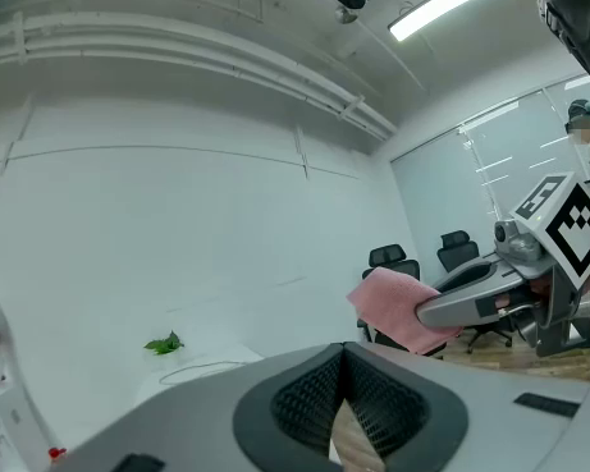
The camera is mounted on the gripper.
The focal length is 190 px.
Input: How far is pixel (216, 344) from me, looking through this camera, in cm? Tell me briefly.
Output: Relative to the camera, pixel (216, 344) sits at a depth of 111.2 cm.
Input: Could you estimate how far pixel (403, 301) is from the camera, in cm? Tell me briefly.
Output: The distance from the camera to pixel (403, 301) is 16.9 cm.
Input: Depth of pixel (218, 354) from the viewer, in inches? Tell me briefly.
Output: Pixel (218, 354) has a depth from the camera of 40.3 in.
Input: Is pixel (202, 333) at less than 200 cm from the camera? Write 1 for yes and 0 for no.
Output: 1
